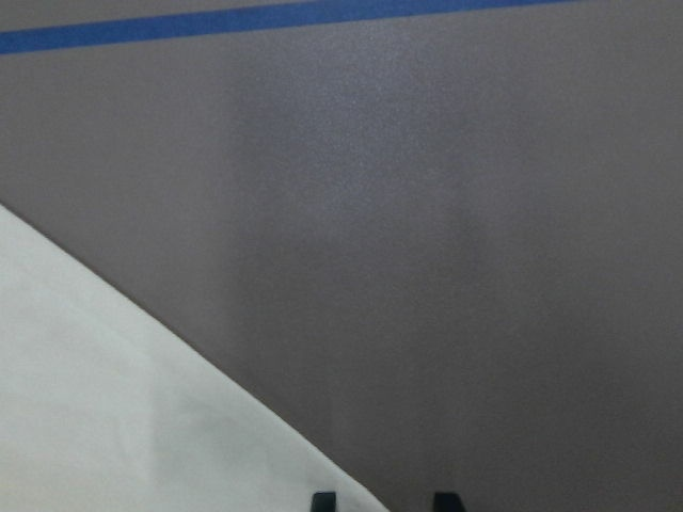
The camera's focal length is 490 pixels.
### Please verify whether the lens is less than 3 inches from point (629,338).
No

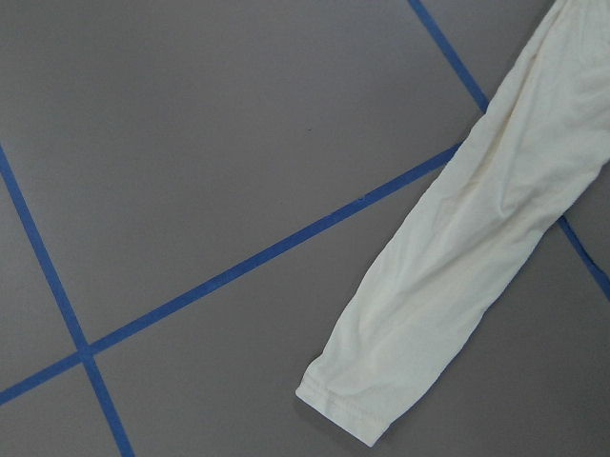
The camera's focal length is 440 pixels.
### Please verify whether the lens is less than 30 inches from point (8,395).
Yes

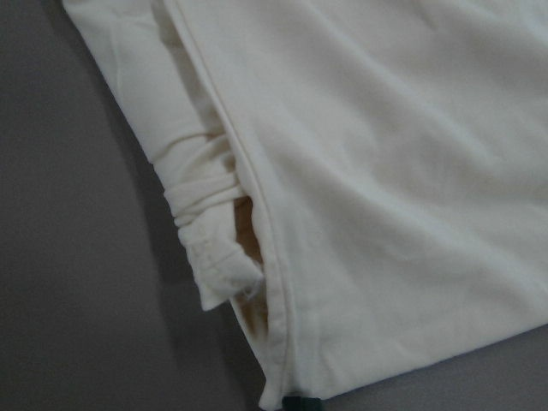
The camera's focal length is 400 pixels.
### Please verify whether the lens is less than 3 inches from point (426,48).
No

